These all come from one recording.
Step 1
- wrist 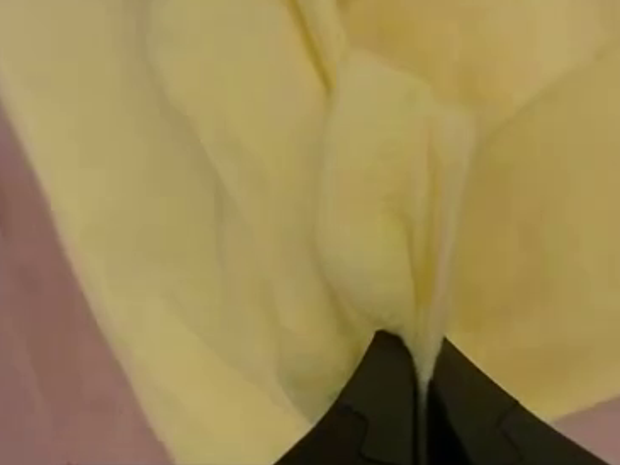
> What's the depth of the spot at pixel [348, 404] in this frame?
7 centimeters
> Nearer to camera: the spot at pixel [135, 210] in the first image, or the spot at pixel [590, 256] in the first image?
the spot at pixel [590, 256] in the first image
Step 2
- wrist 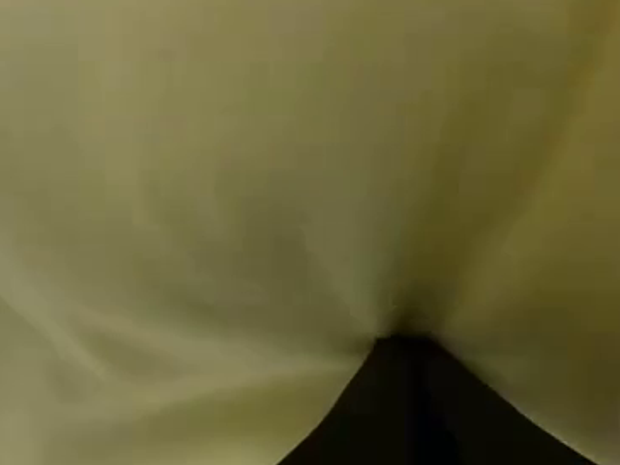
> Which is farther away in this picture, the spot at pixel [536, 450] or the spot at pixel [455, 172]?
the spot at pixel [455, 172]
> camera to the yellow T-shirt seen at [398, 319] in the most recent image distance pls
11 centimeters
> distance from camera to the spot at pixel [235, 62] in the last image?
9 centimeters
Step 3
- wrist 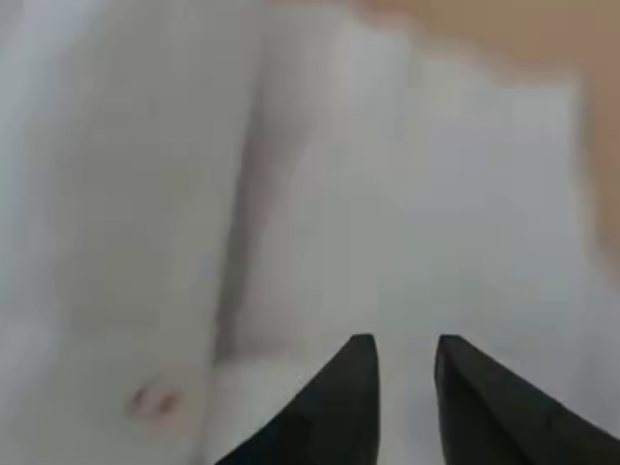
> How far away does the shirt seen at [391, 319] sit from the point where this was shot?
17 centimeters
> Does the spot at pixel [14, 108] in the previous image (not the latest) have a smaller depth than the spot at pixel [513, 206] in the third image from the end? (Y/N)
Y
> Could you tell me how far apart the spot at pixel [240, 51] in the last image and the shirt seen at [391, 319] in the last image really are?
10 centimeters
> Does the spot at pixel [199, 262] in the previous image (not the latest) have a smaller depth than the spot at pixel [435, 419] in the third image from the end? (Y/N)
N
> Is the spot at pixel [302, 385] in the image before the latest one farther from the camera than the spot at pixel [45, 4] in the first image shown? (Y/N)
N
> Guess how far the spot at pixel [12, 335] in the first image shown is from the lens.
26 centimeters
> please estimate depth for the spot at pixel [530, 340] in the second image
10 centimeters
